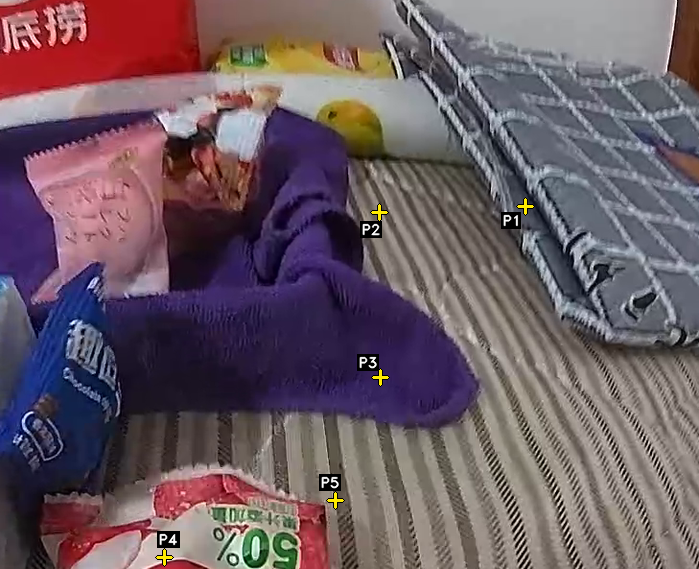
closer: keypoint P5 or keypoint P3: keypoint P5
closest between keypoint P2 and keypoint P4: keypoint P4
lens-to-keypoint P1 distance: 27.3 centimetres
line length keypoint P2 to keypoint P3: 14.8 centimetres
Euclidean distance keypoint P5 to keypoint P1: 18.1 centimetres
